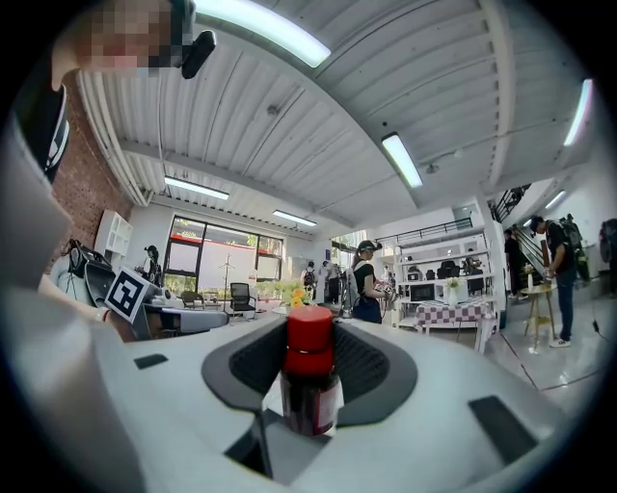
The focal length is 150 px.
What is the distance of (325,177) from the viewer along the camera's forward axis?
8.331ft

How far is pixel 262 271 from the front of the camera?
15.035 ft

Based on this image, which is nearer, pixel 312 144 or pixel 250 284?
pixel 312 144

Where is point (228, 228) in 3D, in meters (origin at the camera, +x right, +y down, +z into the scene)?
(-2.454, -0.440, 4.159)

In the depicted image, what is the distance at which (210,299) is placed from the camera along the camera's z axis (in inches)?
133.18

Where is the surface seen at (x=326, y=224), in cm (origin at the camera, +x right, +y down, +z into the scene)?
(58.4, -59.7, 473.9)

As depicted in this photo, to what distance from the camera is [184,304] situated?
97.13 inches

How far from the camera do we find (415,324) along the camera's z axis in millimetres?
1375

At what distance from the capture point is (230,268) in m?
3.995

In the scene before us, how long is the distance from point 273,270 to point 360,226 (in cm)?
314.8

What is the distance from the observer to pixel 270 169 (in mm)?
2354

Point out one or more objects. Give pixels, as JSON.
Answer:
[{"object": "red cap", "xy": [310, 340]}]

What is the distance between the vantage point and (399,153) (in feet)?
4.688

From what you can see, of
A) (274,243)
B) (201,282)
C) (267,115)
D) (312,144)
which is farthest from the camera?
(274,243)

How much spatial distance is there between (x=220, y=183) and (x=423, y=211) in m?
4.661

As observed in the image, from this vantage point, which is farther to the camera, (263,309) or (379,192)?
(263,309)

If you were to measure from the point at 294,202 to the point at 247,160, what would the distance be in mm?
1321

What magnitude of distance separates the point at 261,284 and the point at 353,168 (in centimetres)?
398.7
